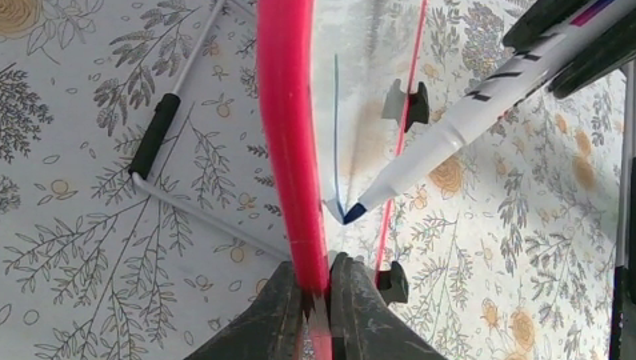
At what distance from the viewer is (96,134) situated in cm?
29.5

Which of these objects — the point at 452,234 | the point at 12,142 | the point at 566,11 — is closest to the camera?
the point at 566,11

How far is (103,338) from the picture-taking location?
261 millimetres

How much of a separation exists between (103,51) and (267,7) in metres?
0.271

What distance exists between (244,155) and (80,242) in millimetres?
109

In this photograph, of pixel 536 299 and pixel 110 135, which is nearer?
pixel 110 135

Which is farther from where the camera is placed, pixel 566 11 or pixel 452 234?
pixel 452 234

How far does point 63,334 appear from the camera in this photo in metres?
0.253

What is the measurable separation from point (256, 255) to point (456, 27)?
32.3cm

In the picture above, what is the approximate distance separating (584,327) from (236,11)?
0.389 meters

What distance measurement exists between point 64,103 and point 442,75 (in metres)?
0.314

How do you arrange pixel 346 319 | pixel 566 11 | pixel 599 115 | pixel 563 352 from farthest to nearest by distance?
pixel 599 115
pixel 563 352
pixel 566 11
pixel 346 319

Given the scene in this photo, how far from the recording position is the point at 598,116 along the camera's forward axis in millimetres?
651

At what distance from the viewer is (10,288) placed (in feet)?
0.811

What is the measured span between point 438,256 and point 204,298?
0.608ft

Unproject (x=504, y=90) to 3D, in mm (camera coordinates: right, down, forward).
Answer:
(44, -21, 135)

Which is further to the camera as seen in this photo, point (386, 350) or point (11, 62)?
point (11, 62)

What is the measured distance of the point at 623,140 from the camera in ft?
2.203

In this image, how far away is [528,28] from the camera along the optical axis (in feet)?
0.441

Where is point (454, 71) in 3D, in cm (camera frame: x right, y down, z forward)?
(12.0, -9.6, 50.7)

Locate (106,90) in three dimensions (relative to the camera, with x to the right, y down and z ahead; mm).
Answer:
(-112, -47, 307)

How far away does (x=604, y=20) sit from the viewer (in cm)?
12.9

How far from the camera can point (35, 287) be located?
25.3 centimetres
